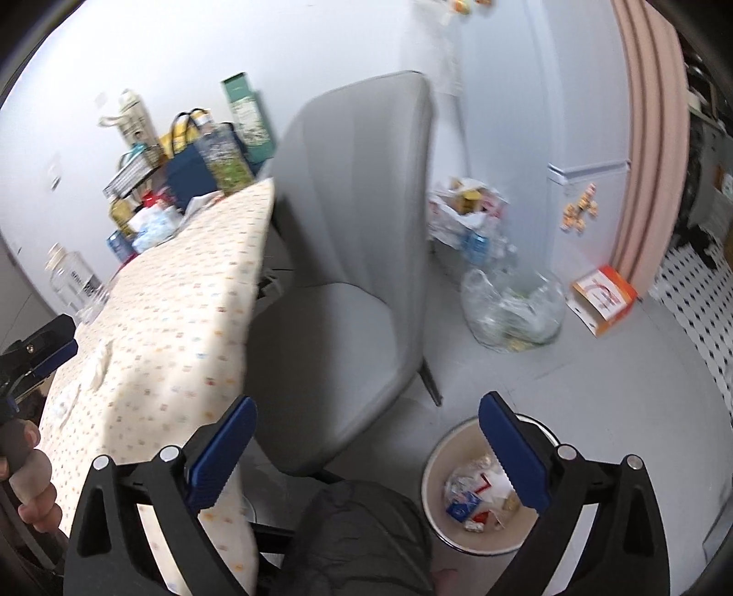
### Tell me the distance from the camera to the orange box at (604, 298). (Unit: cm) Number only.
77.6

### Tell me the distance from the camera to the grey chair at (348, 256). (Unit: cm) Number only.
64.1

### Tell me the distance from the camera to the point at (346, 491). (Unit: cm) Number only.
31.5

